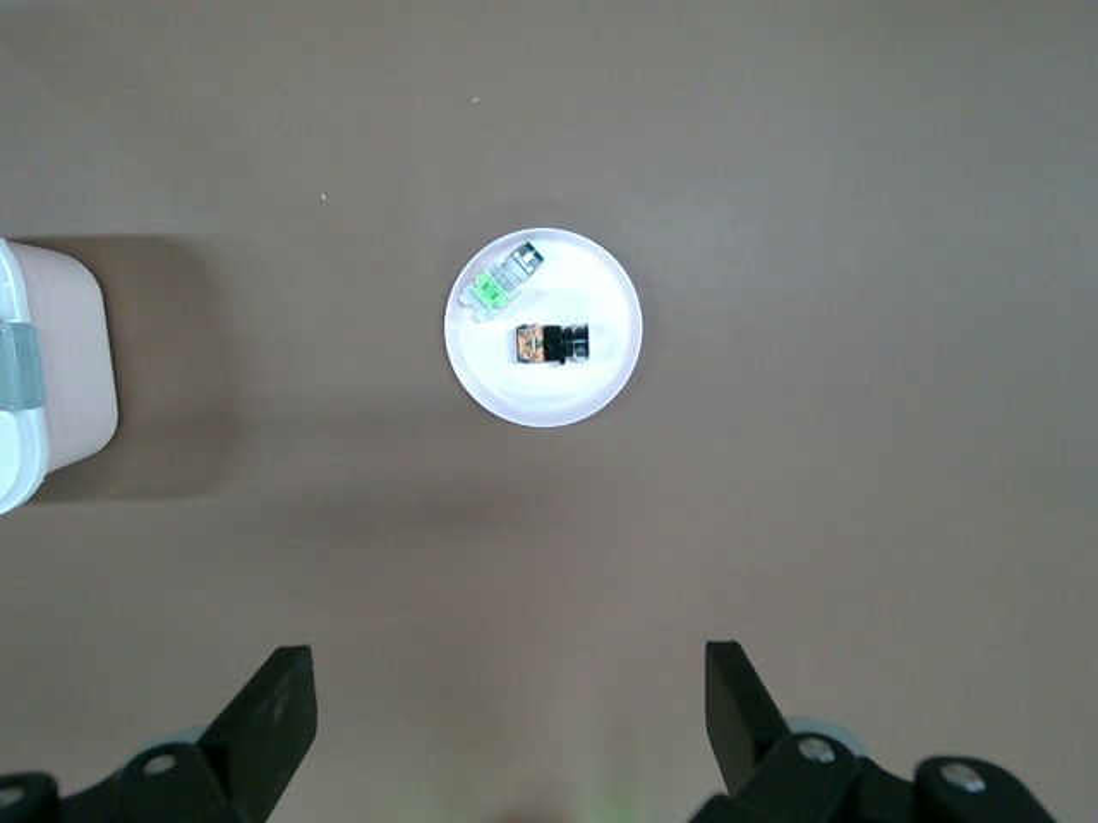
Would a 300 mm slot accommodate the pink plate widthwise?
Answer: yep
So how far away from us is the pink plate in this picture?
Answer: 643 mm
